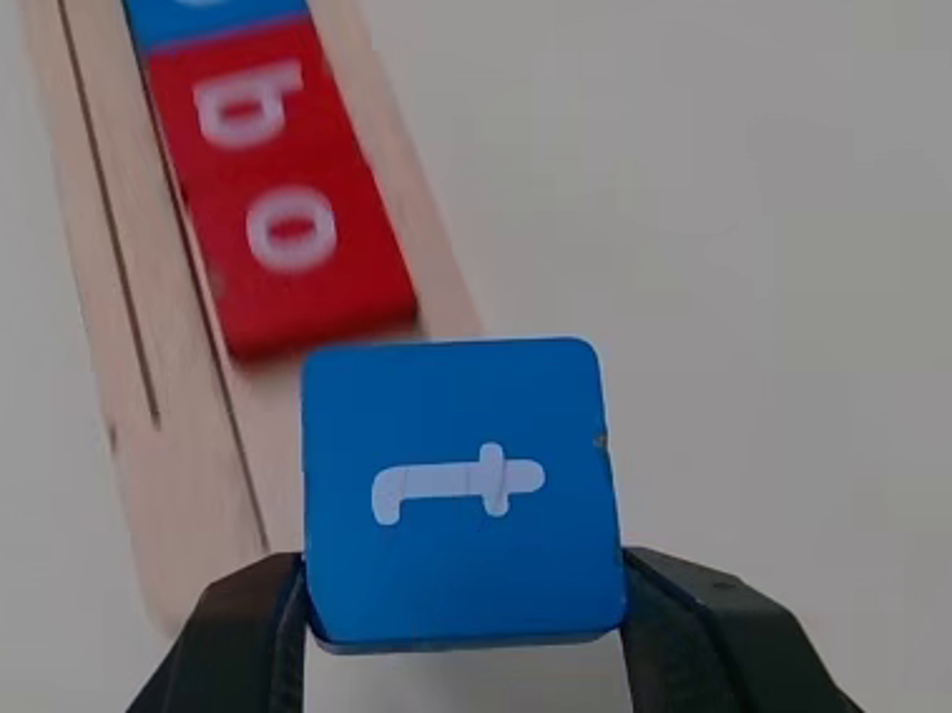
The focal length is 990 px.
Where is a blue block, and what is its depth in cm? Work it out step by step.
Location: (458, 468)
Edges: (306, 501), (610, 489)
Apparent size = sqrt((610 - 306)^2 + (501 - 489)^2) = 304 px
Real size: about 2.9 cm
Distance from the camera = focal length * real size / apparent size = 990 * 2.9 / 304 = 9.4 cm
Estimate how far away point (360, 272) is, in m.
0.162
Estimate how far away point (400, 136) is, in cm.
18.9
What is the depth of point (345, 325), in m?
0.160
